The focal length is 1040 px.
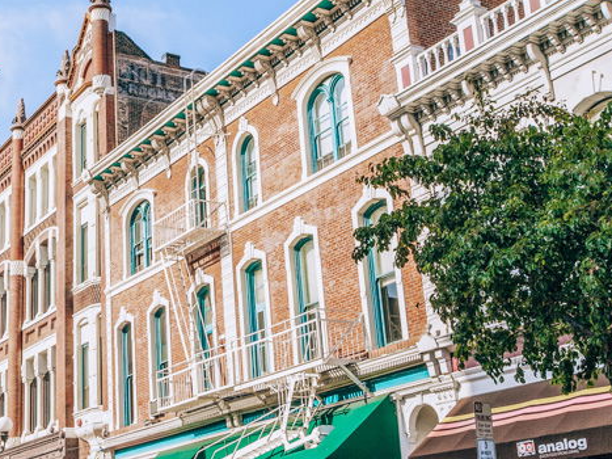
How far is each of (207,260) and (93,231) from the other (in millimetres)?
7271

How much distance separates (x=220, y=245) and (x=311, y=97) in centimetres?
453

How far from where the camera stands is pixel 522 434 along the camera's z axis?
53.7ft

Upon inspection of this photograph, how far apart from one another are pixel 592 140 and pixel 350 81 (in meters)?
11.5

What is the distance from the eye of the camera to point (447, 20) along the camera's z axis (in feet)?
73.4

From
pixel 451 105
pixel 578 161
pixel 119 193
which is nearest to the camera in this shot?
pixel 578 161

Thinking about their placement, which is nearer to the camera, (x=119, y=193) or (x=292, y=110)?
(x=292, y=110)

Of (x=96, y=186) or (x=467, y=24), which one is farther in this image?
(x=96, y=186)

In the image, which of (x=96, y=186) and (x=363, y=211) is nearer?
(x=363, y=211)

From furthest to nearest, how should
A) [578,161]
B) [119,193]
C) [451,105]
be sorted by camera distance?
1. [119,193]
2. [451,105]
3. [578,161]

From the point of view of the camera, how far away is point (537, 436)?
630 inches

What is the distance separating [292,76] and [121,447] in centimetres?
1198

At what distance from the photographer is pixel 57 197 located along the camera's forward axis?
34043 mm

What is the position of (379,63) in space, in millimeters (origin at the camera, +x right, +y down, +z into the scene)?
(1525, -3503, 21958)

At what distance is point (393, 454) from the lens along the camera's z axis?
19898 millimetres

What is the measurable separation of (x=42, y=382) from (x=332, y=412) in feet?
51.1

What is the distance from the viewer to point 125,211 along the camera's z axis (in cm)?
3069

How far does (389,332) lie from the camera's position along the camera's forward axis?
2098 cm

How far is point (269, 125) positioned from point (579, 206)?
48.8ft

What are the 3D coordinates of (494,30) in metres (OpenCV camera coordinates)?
(3.56, -3.79, 20.01)

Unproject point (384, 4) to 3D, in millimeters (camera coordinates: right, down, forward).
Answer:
(1644, -4762, 21982)

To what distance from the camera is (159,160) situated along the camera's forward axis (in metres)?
29.4

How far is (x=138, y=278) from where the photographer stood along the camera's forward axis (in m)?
29.4
